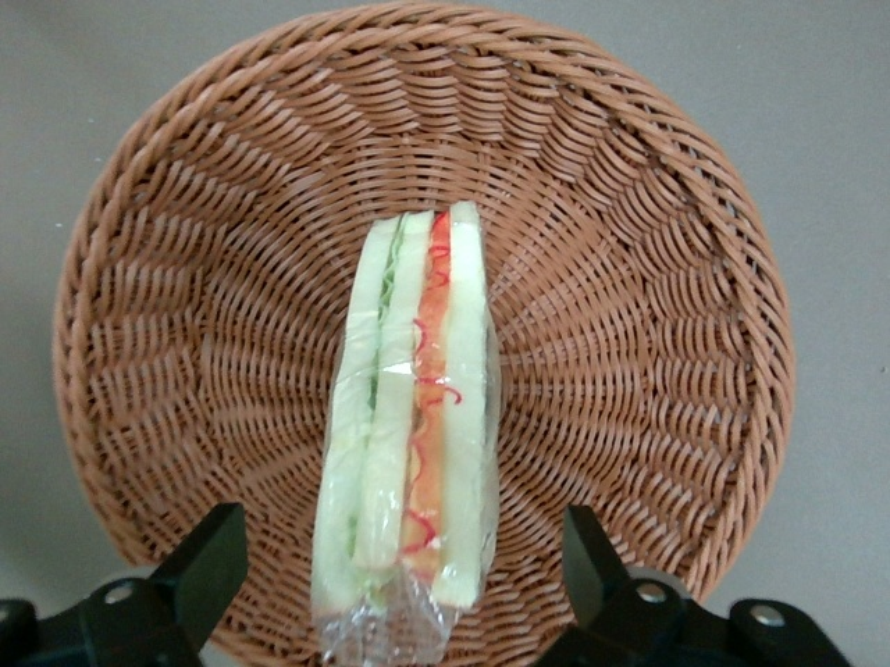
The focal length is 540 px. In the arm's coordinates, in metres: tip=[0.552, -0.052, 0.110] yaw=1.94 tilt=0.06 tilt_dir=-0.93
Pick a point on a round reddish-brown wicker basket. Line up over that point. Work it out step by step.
Round reddish-brown wicker basket: at (641, 321)
Going straight down, the gripper lands at: (408, 513)
Error right in the picture: about 0.096 m
Error up in the picture: about 0.043 m
Picture right, in the arm's axes = (cos(yaw), sin(yaw)) = (cos(1.94), sin(1.94)) = (-0.361, 0.933)
Picture up, in the arm's axes = (-sin(yaw), cos(yaw)) = (-0.933, -0.361)
Move = error right * picture right + error up * picture up = 0.096 * (-0.361, 0.933) + 0.043 * (-0.933, -0.361) = (-0.075, 0.074) m
Target = tip + move = (0.552, -0.052) + (-0.075, 0.074) = (0.477, 0.022) m
Length of the move = sqrt((-0.075)^2 + 0.074^2) = 0.105 m
Lined up before the move (within 0.02 m)? 0.105 >= 0.02, so no
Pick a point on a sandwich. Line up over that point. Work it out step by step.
Sandwich: at (412, 424)
Going straight down, the gripper lands at: (408, 513)
Error right in the picture: about 0.001 m
Error up in the picture: about 0.025 m
Picture right, in the arm's axes = (cos(yaw), sin(yaw)) = (cos(1.94), sin(1.94)) = (-0.361, 0.933)
Picture up, in the arm's axes = (-sin(yaw), cos(yaw)) = (-0.933, -0.361)
Move = error right * picture right + error up * picture up = 0.001 * (-0.361, 0.933) + 0.025 * (-0.933, -0.361) = (-0.024, -0.008) m
Target = tip + move = (0.552, -0.052) + (-0.024, -0.008) = (0.528, -0.060) m
Length of the move = sqrt((-0.024)^2 + (-0.008)^2) = 0.025 m
Lined up before the move (within 0.02 m)? 0.025 >= 0.02, so no
